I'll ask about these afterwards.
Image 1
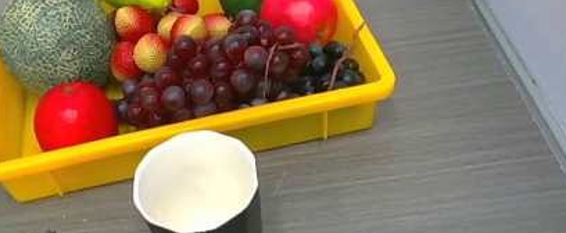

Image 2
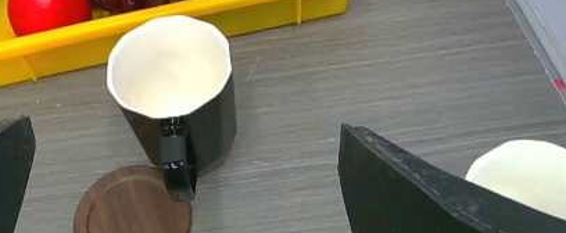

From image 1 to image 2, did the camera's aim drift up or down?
down
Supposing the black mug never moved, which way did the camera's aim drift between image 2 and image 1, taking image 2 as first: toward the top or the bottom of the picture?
the top
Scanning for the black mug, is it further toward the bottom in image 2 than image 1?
no
